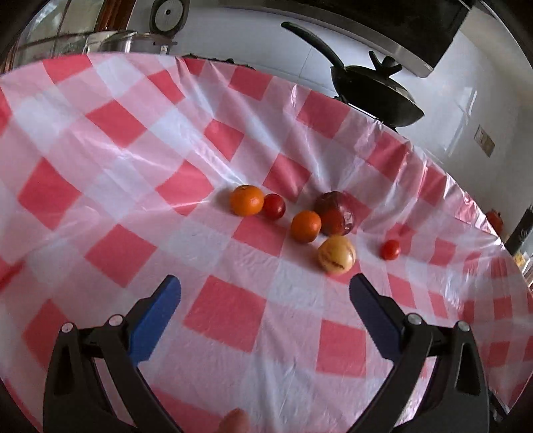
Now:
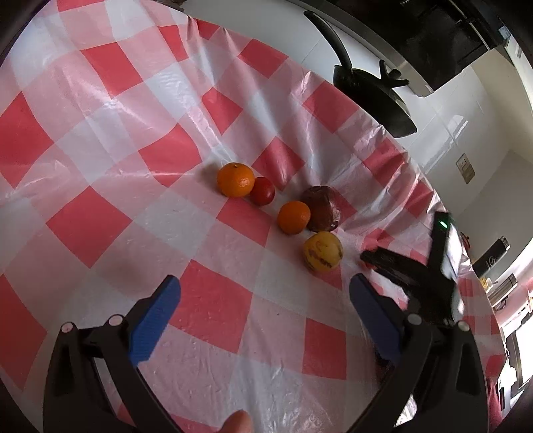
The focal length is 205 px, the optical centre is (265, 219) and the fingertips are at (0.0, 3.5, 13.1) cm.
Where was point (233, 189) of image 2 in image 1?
[245, 209]
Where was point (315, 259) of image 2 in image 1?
[328, 263]
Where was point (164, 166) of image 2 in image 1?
[180, 198]
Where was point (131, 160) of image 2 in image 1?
[150, 197]
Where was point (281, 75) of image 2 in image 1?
[271, 94]
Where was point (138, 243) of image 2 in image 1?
[162, 266]
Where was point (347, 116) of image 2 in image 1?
[341, 119]
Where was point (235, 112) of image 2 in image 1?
[238, 138]
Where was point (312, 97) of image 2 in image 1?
[303, 109]
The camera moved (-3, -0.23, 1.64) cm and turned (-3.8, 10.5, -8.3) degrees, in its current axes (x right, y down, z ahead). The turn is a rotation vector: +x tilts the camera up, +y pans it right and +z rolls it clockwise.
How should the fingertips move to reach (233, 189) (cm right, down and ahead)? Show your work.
In image 1: (245, 209)
Lens distortion: small
With the camera's turn undone = (245, 209) rotated by (3.8, -10.5, 8.3) degrees = (209, 189)
Disparity in x = 209 - 233 = -24 px
Pixels from centre = 209 - 265 = -56 px
Depth = (focal length * move right - pixels from centre * move ahead) / disparity = (205 * (-3) - (-56) * 1.64) / (-24) = (-615 - (-91.84)) / (-24) = -523.16 / (-24) = 21.8 cm
Right of the camera = (x - centre x) * depth / focal length = (233 - 265) * 21.8 / 205 = -3.4 cm
Down from the camera = (y - centre y) * depth / focal length = (189 - 219) * 21.8 / 205 = -3.2 cm
Offset = (right, down, depth) - fingertips = (-3.4, -3.2, 21.8) - (0.0, 3.5, 13.1) = (-3.4, -6.7, 8.7) cm
If I closed now, would that point be between the fingertips? no
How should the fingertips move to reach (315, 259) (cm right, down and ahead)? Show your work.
In image 1: (328, 263)
Lens distortion: small
With the camera's turn undone = (328, 263) rotated by (3.8, -10.5, 8.3) degrees = (283, 253)
Disparity in x = 283 - 315 = -32 px
Pixels from centre = 283 - 265 = 18 px
Depth = (focal length * move right - pixels from centre * move ahead) / disparity = (205 * (-3) - 18 * 1.64) / (-32) = (-615 - 29.52) / (-32) = -644.52 / (-32) = 20.1 cm
Right of the camera: about 5.1 cm
Down from the camera: about 4.1 cm
Offset = (right, down, depth) - fingertips = (5.1, 4.1, 20.1) - (0.0, 3.5, 13.1) = (5.1, 0.6, 7.0) cm
If I closed now, would that point be between the fingertips? no
